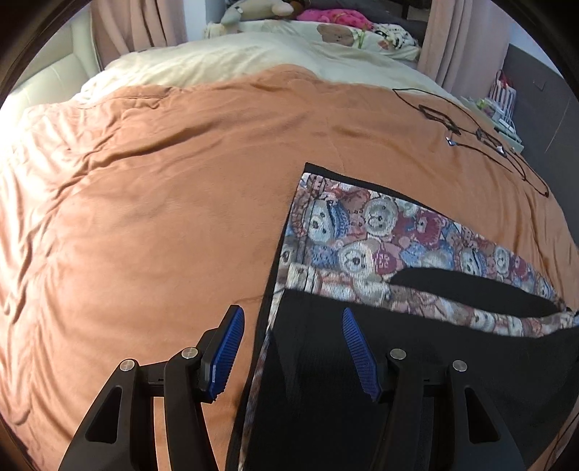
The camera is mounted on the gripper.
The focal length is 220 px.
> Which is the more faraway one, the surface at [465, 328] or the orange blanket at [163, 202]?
the orange blanket at [163, 202]
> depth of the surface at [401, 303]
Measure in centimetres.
15.1 cm
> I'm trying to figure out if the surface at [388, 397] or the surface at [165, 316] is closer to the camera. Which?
the surface at [388, 397]
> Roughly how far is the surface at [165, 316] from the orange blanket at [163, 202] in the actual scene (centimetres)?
11.5 cm
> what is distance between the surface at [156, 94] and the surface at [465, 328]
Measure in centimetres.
63.6 cm
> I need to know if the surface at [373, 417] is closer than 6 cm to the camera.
no
